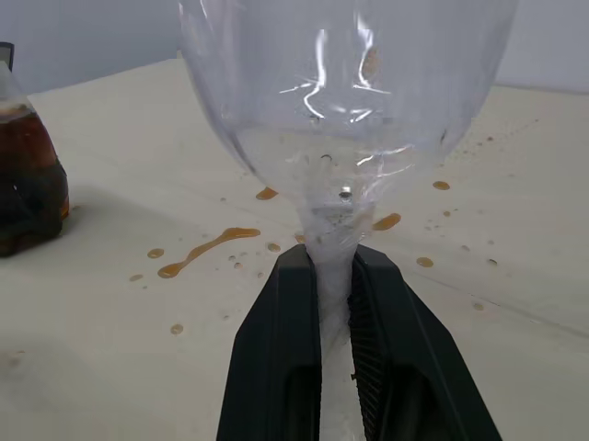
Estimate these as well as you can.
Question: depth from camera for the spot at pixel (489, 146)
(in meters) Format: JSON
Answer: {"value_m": 0.315}

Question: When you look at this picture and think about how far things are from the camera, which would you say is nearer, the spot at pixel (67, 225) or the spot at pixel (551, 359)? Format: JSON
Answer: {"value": "spot at pixel (551, 359)"}

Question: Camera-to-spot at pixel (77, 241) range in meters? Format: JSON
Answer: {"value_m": 0.229}

